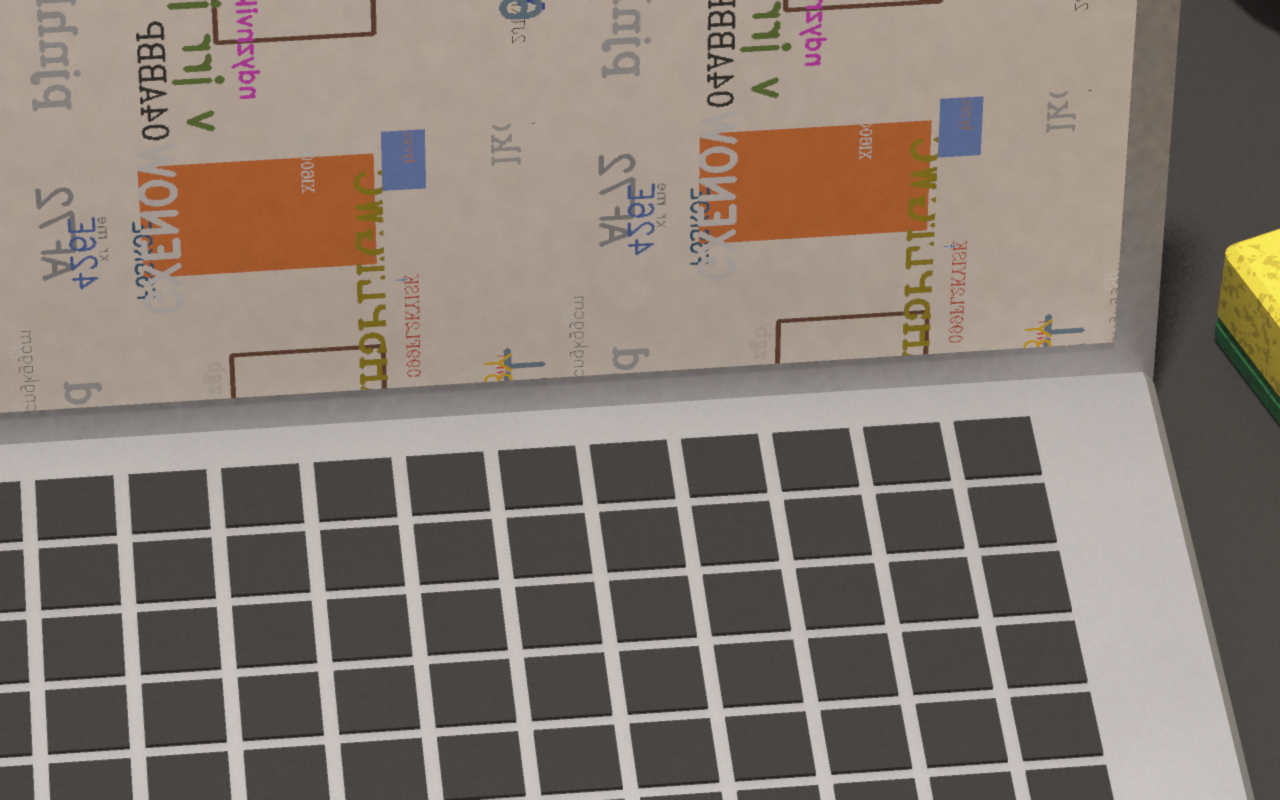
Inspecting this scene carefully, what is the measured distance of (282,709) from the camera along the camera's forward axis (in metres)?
1.095

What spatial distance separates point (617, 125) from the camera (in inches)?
43.86

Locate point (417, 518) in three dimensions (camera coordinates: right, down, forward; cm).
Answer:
(-4.5, 2.4, 113.3)

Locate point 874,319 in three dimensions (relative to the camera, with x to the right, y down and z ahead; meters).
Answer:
(0.049, -0.017, 1.150)

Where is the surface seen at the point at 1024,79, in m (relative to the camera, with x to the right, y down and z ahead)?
(0.077, -0.064, 1.118)

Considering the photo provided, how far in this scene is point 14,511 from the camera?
113.0 cm

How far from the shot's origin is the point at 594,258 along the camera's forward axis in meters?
1.133

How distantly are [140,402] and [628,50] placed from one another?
128 millimetres

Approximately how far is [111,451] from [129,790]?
9.2 centimetres

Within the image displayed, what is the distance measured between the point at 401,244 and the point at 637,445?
0.218 ft

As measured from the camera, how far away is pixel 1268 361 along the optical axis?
1168mm

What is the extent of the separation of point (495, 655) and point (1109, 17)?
0.580 ft

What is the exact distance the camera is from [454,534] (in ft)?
3.703

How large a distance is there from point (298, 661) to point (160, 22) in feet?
0.425

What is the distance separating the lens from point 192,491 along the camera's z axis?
1135 mm

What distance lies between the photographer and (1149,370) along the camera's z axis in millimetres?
1166

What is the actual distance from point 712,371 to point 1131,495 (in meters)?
0.090

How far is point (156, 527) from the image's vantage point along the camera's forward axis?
1.128 m
